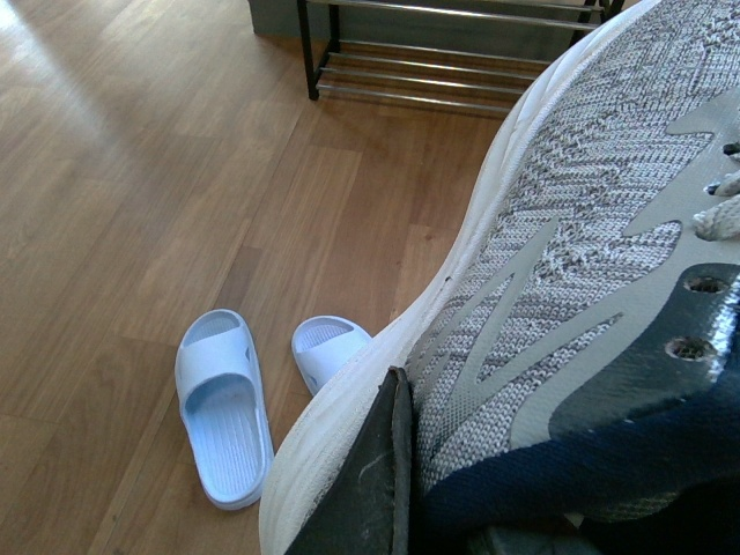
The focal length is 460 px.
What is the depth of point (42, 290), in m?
0.67
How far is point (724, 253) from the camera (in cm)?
6.8
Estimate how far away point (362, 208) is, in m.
0.75
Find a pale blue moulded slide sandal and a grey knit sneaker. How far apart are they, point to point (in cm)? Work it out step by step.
Pale blue moulded slide sandal: at (216, 367), depth ≈ 56.4 cm
Grey knit sneaker: at (574, 375), depth ≈ 6.5 cm
Offset in the image plane ≈ 23.3 cm
Depth offset = 56.4 − 6.5 = 49.9 cm
Total distance = √(offset in the image plane² + depth offset²) = √(23.3² + 49.9²) = 55.1 cm
